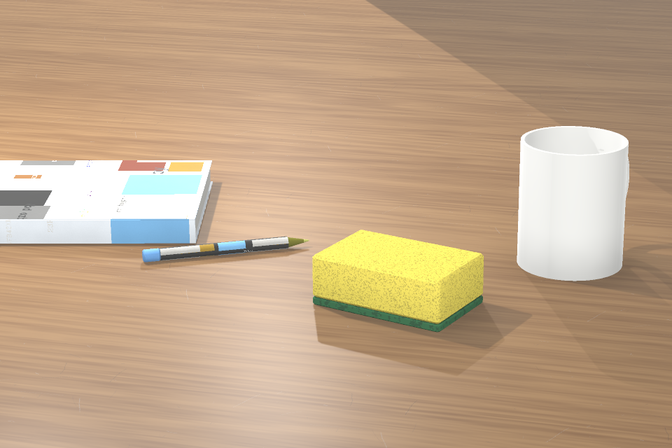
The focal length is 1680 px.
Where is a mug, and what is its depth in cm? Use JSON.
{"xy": [572, 202], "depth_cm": 130.3}
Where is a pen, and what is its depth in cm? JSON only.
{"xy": [220, 248], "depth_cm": 137.9}
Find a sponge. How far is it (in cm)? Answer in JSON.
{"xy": [398, 280], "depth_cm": 123.0}
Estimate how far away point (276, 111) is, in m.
1.81
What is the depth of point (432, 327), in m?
1.23
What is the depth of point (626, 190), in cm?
139.7
